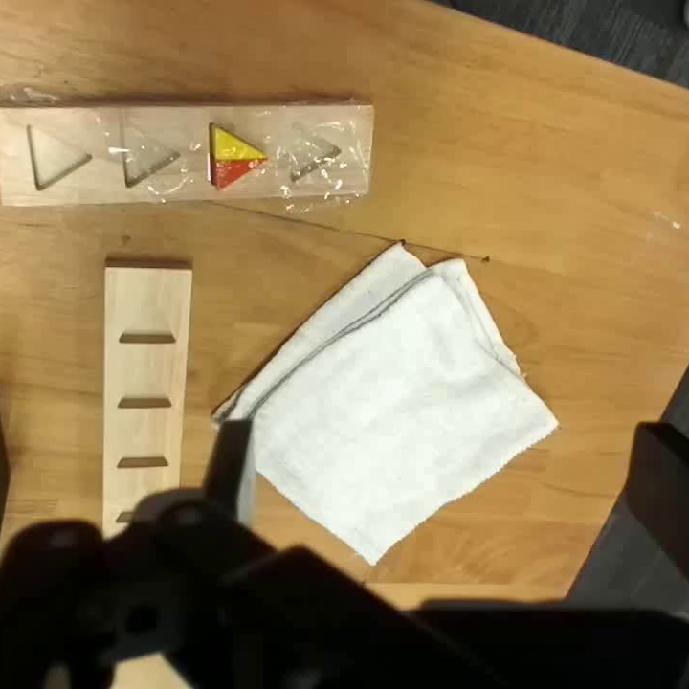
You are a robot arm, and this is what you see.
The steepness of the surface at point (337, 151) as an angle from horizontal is 1°.
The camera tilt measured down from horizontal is 57°.
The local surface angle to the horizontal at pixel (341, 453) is 3°.
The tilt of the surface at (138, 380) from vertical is 85°.
